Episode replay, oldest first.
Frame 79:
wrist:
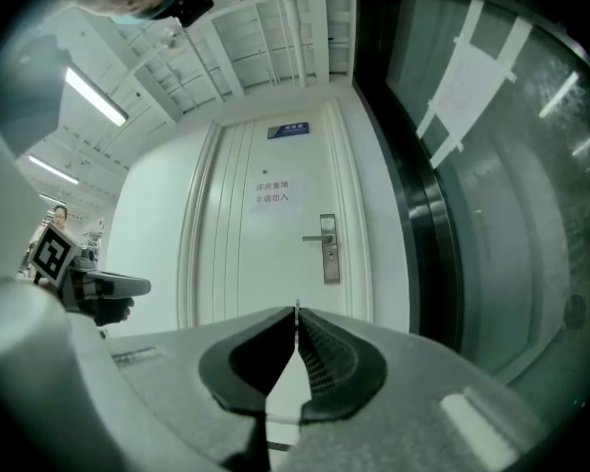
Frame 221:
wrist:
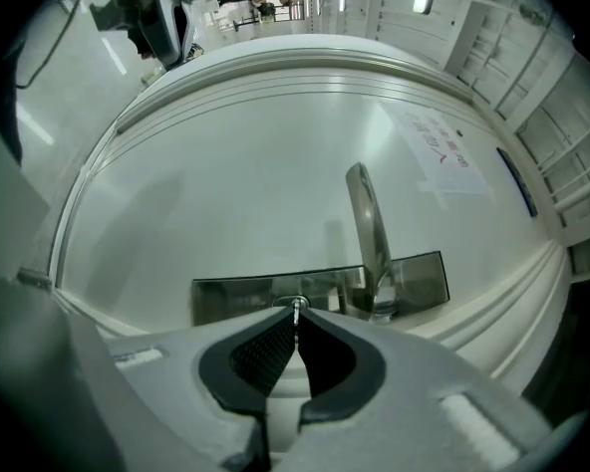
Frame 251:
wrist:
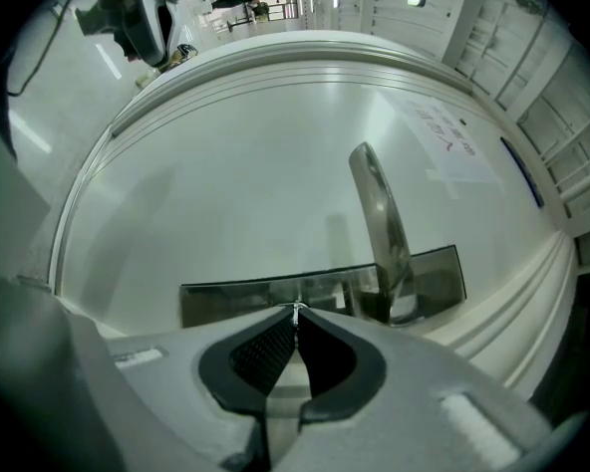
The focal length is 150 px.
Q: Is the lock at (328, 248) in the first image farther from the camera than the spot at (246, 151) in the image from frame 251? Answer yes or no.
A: yes
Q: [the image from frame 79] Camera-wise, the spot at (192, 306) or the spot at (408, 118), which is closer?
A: the spot at (408, 118)
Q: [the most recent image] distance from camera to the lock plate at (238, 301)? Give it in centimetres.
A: 13.0 cm
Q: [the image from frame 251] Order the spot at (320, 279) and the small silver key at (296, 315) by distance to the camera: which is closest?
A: the small silver key at (296, 315)
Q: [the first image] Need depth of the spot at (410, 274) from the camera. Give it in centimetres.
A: 55.5 cm
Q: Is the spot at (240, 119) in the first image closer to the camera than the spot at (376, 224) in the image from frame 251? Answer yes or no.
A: no
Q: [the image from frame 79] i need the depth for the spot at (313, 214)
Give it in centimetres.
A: 75.0 cm
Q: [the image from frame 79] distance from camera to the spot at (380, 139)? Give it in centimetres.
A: 71.4 cm
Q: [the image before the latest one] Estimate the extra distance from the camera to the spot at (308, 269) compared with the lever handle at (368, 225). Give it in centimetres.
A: 4.9 cm
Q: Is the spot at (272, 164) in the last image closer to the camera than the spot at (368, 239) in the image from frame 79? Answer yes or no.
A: yes
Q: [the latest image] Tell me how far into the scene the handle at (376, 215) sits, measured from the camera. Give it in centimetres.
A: 9.0 cm
